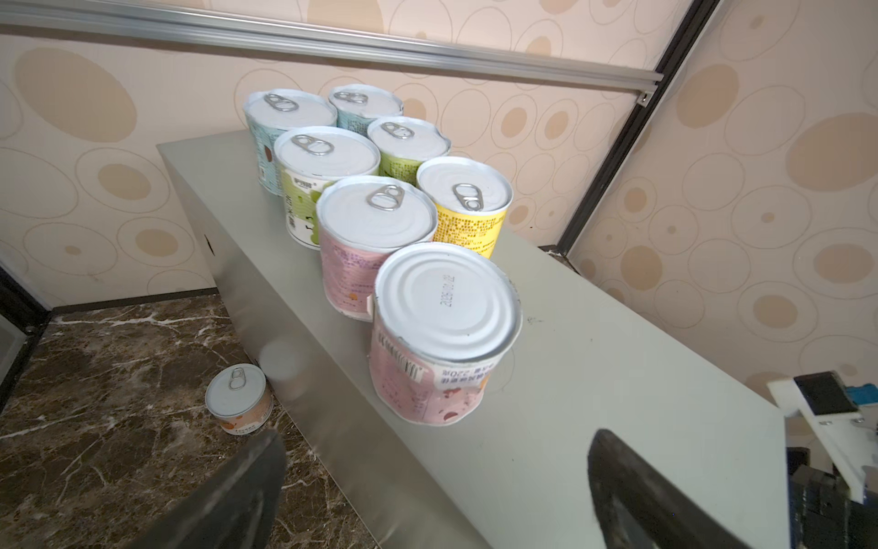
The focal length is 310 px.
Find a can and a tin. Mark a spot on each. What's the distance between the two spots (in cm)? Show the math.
Can: pixel (446, 328), depth ≈ 14.1 cm
Tin: pixel (321, 155), depth ≈ 22.7 cm
Difference in the image plane ≈ 13.8 cm
Depth difference = 22.7 − 14.1 = 8.6 cm
Total distance = √(difference in the image plane² + depth difference²) = √(13.8² + 8.6²) = 16.3 cm
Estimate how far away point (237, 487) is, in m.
0.07
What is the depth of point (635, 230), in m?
0.78
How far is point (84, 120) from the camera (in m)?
0.41
